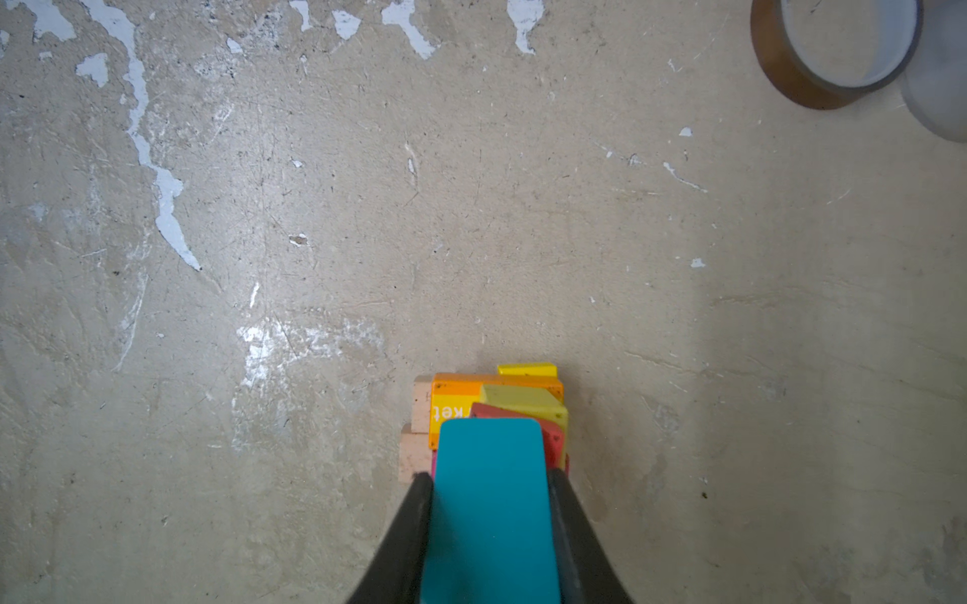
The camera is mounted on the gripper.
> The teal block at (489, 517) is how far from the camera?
7.8 cm
